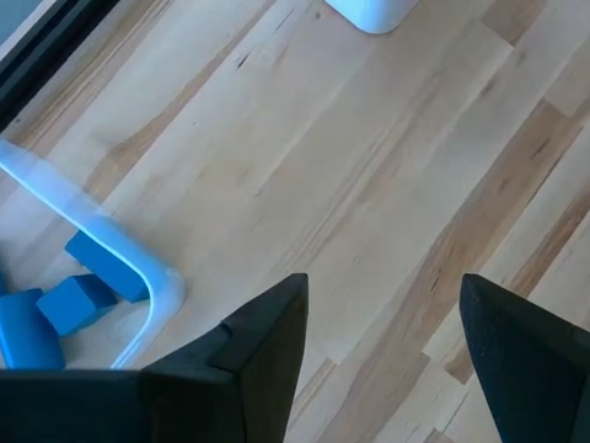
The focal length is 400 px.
[request] Would a sideways shift to the camera's left take the gripper away from or toward the smooth blue cube at (82,299)? Answer in JSON.
[reply] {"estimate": "toward"}
[request] If a hook dragged the blue block at (27,337) horizontally until it reached the nearer side edge of the picture, would it move right or left? Answer in JSON.
[reply] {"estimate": "left"}
